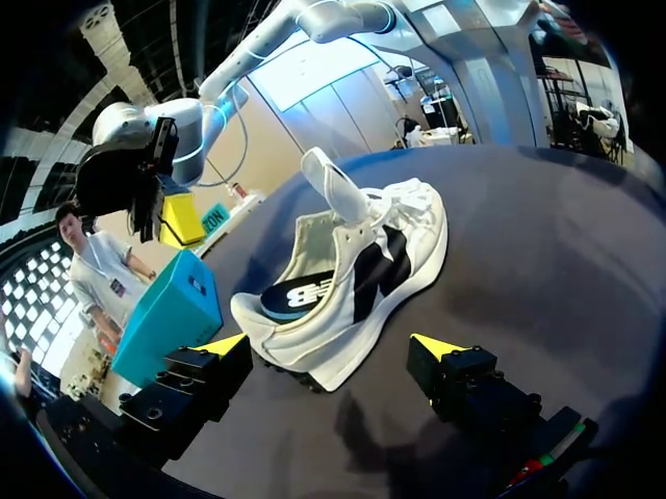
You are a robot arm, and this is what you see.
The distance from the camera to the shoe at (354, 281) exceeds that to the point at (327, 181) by 2.3 centimeters.
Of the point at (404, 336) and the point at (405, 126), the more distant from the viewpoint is the point at (405, 126).
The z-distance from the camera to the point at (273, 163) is 207.7 centimeters.
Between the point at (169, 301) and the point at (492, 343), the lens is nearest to the point at (492, 343).
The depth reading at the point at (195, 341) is 36.2 centimeters.
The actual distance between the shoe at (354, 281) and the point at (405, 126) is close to 283.2 centimeters.
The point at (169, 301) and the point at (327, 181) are 36.8 centimeters apart.
